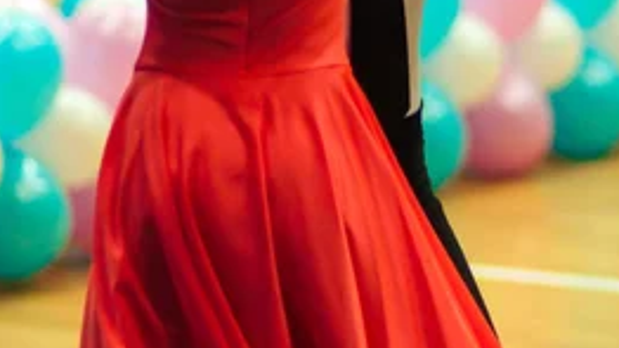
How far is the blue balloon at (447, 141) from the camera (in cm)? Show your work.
Edge pixels: (428, 81), (437, 190)
Physical size ≈ 23.4 cm
Size in the image = √((437 - 428)² + (190 - 81)²) = 109 px
Focal length ≈ 4390 px
Distance = focal length × physical size / size in the image = 4390 × 23.4 / 109 = 942.4 cm
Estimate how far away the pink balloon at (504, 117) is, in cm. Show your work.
Edge pixels: (511, 66), (511, 178)
Physical size ≈ 25.1 cm
Size in the image = 178 - 66 = 112 px
Distance = focal length × physical size / size in the image = 4390 × 25.1 / 112 = 983.8 cm
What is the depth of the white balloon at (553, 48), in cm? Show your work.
Edge pixels: (574, 20), (531, 78)
Physical size ≈ 16.4 cm
Size in the image = √((574 - 531)² + (78 - 20)²) = 72 px
Distance = focal length × physical size / size in the image = 4390 × 16.4 / 72 = 999.9 cm
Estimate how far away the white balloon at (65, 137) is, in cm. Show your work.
Edge pixels: (102, 102), (50, 172)
Physical size ≈ 17.5 cm
Size in the image = √((102 - 50)² + (172 - 102)²) = 87 px
Distance = focal length × physical size / size in the image = 4390 × 17.5 / 87 = 883.0 cm
